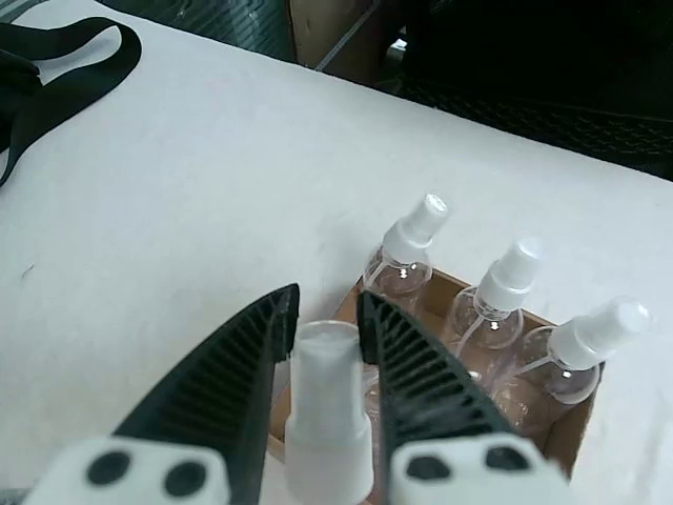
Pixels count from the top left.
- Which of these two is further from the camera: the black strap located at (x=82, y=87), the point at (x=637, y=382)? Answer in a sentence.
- Seen from the camera, of the black strap located at (x=82, y=87) and the point at (x=637, y=382) the further one is the black strap located at (x=82, y=87).
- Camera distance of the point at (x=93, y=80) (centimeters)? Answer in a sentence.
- In this image, the depth of the point at (x=93, y=80) is roughly 59.7 centimeters.
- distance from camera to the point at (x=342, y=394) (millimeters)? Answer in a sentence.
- From the lens, the point at (x=342, y=394) is about 141 millimeters away.
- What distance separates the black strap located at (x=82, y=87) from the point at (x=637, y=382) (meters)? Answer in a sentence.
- The real-world distance between the black strap located at (x=82, y=87) and the point at (x=637, y=382) is approximately 0.662 meters.
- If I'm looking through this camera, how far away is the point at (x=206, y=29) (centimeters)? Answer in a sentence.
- Seen from the camera, the point at (x=206, y=29) lies at a depth of 114.5 centimeters.
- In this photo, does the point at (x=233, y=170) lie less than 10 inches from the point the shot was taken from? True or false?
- false
